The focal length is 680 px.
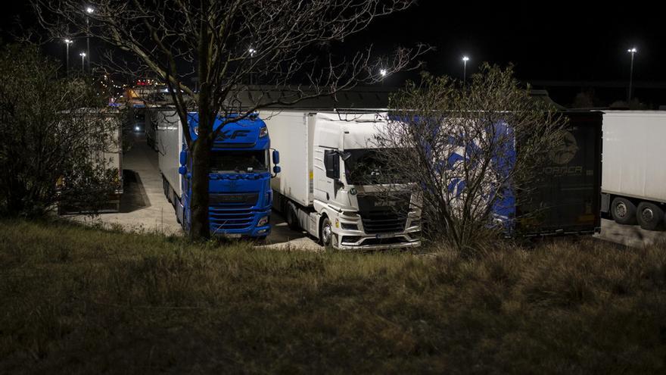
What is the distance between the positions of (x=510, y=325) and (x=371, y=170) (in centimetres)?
943

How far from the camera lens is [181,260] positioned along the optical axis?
983 cm

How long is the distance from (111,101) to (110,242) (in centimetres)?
846

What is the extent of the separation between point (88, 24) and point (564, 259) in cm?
996

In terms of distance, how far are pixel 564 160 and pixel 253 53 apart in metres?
7.64

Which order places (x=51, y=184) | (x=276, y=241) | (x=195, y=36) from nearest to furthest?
(x=195, y=36), (x=51, y=184), (x=276, y=241)

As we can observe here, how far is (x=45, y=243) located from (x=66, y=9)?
4.80 metres

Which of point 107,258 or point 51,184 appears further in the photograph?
point 51,184

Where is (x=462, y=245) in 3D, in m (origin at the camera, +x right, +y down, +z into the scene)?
(2.33, 1.05, 12.27)

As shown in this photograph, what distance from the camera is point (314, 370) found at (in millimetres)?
5656

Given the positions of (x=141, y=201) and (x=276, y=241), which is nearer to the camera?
(x=276, y=241)

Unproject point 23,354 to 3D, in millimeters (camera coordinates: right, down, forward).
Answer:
(-2744, 1484, 6059)

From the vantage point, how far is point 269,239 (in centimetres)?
1962

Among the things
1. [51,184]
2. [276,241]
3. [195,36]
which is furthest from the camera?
[276,241]

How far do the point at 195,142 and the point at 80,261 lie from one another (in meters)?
3.68

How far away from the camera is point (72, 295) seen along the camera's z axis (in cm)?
783

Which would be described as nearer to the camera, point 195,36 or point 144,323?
point 144,323

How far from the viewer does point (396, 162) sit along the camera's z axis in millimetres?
13062

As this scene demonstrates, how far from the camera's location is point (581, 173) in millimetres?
16047

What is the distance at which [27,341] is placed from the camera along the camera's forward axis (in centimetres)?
634

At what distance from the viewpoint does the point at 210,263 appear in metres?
9.88

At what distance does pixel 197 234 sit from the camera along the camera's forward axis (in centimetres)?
1345

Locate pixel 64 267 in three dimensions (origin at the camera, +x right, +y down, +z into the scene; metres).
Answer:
(-3.81, 1.13, 9.69)
